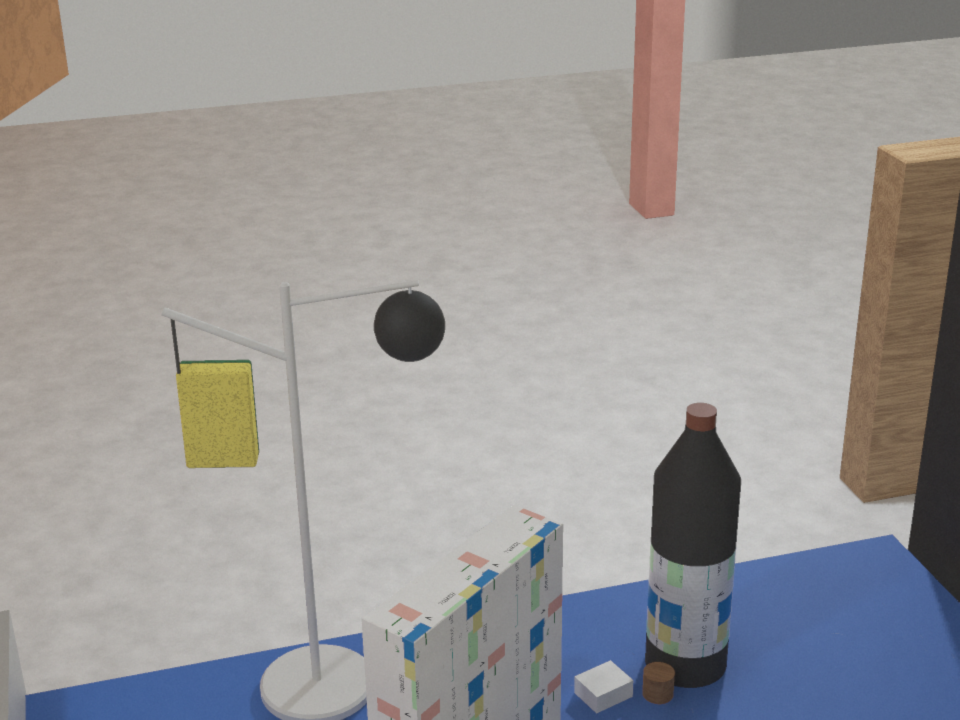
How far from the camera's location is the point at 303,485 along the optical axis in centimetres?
139.8

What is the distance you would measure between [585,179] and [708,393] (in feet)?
4.980

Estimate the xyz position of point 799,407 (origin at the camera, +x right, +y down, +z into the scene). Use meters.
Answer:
(0.742, 0.110, 3.321)

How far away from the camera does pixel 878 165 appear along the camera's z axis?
8.892 feet

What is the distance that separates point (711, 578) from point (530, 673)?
0.242 meters

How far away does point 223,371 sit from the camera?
1346 millimetres

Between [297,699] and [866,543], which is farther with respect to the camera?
[866,543]

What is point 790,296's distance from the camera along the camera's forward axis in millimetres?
3876

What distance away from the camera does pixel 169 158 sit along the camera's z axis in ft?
16.358

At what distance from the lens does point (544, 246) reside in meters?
4.219

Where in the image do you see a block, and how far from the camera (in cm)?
(603, 686), 148.1 cm

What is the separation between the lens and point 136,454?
3.172 metres

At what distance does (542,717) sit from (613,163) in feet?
12.073

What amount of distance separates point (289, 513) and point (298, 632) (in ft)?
1.316

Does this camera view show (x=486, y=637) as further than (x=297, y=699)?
No

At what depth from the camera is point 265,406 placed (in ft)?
11.030

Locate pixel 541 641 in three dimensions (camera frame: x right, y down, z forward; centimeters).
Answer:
(5.6, 25.8, 131.3)

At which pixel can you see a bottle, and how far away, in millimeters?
(693, 553), 1433 millimeters

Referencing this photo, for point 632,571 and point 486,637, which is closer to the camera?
point 486,637
